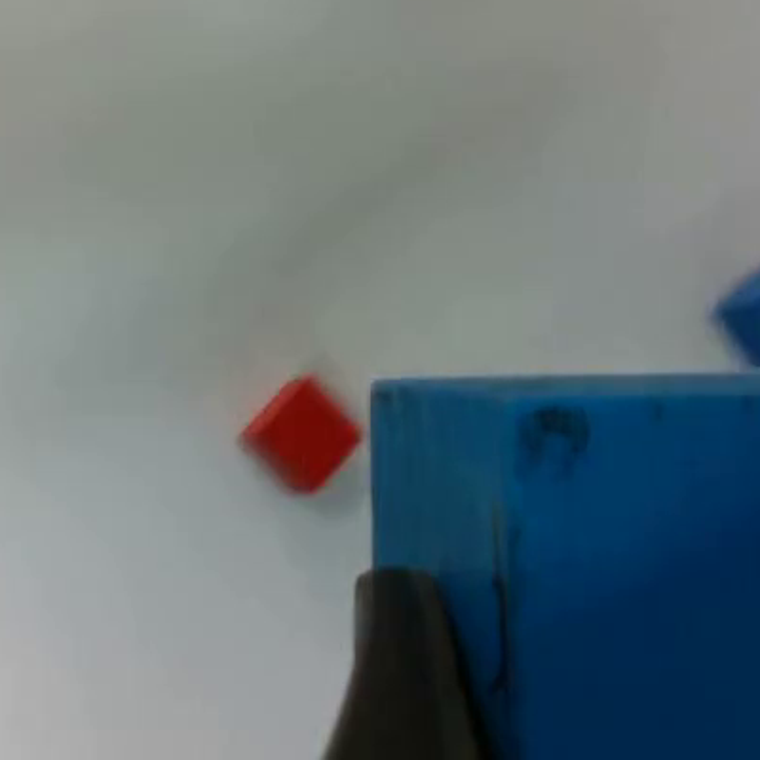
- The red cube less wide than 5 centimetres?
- yes
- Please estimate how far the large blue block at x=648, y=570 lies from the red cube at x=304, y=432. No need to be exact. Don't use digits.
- thirty-one centimetres
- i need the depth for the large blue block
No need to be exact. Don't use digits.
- nine centimetres
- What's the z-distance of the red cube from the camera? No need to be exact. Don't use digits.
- thirty-nine centimetres
